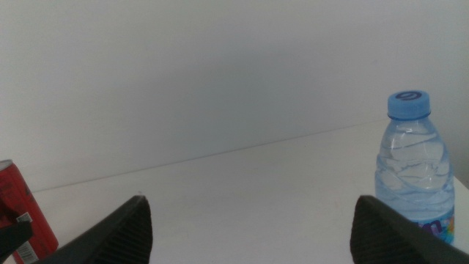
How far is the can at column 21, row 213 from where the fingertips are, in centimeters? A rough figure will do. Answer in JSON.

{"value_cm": 40}

